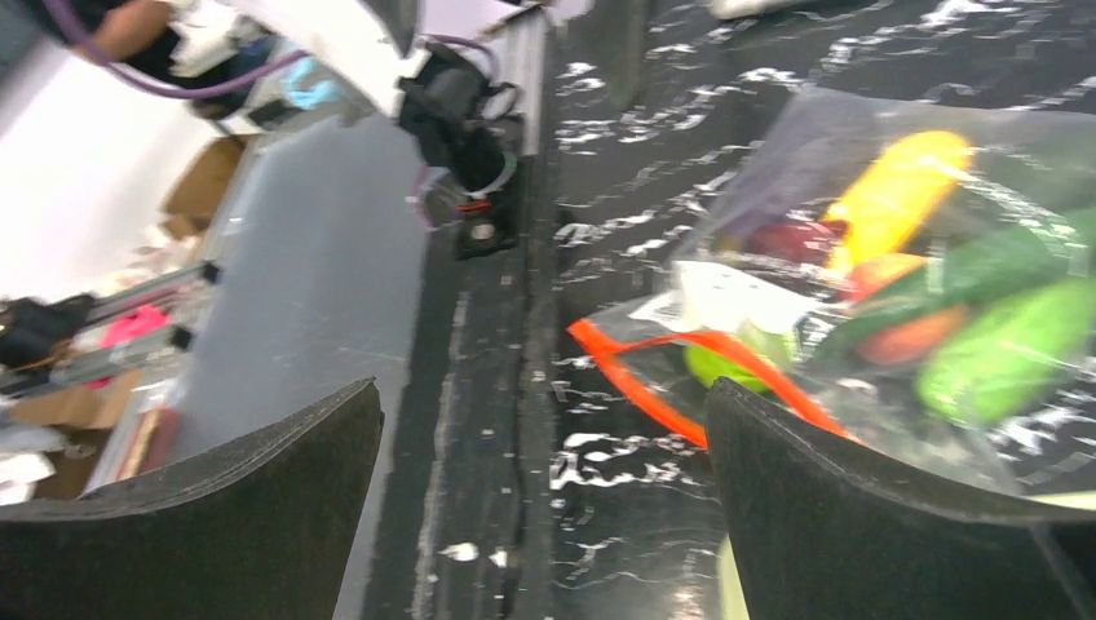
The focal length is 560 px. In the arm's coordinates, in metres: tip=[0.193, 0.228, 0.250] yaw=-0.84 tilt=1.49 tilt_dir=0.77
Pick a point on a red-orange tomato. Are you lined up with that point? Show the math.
Red-orange tomato: pixel (900, 345)
Where the gripper would land, going straight down: (712, 559)
Offset right in the image ≈ 0.124 m
Offset up in the image ≈ 0.083 m
Image right, in the arm's axes = (cos(yaw), sin(yaw)) = (cos(-0.84), sin(-0.84)) = (0.667, -0.745)
Image up, in the arm's axes = (-sin(yaw), cos(yaw)) = (0.745, 0.667)
Move = offset right × image right + offset up × image up = 0.124 × (0.667, -0.745) + 0.083 × (0.745, 0.667) = (0.145, -0.037) m
Goal = tip + move = (0.193, 0.228) + (0.145, -0.037) = (0.338, 0.191) m
Distance to move = √(0.145² + (-0.037)²) = 0.150 m
Lined up (within 0.02 m)? 0.150 ≥ 0.02, so no
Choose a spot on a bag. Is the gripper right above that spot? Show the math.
Bag: pixel (880, 283)
Where the gripper would land, going straight down: (712, 559)
Offset right in the image ≈ 0.123 m
Offset up in the image ≈ 0.112 m
Image right, in the arm's axes = (cos(yaw), sin(yaw)) = (cos(-0.84), sin(-0.84)) = (0.667, -0.745)
Image up, in the arm's axes = (-sin(yaw), cos(yaw)) = (0.745, 0.667)
Move = offset right × image right + offset up × image up = 0.123 × (0.667, -0.745) + 0.112 × (0.745, 0.667) = (0.165, -0.017) m
Goal = tip + move = (0.193, 0.228) + (0.165, -0.017) = (0.358, 0.211) m
Distance to move = √(0.165² + (-0.017)²) = 0.166 m
Lined up (within 0.02 m)? 0.166 ≥ 0.02, so no
